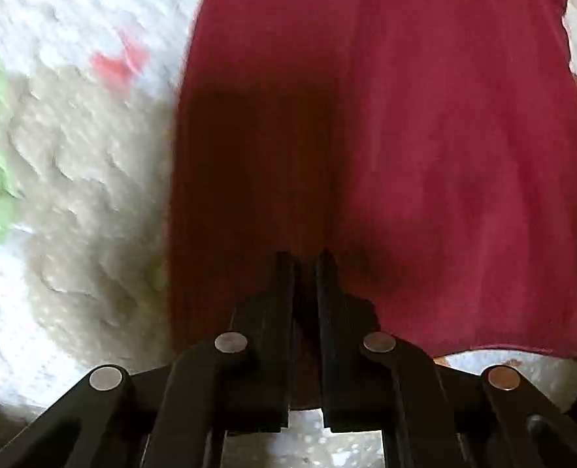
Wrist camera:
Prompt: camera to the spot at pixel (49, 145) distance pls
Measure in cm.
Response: 15 centimeters

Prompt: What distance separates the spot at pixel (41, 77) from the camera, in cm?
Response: 15 centimeters

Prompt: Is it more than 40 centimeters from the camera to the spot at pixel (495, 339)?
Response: No

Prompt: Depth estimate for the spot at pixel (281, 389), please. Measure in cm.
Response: 7 centimeters

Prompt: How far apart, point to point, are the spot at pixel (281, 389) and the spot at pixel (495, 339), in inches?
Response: 7 inches

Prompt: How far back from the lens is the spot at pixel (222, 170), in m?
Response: 0.16 meters

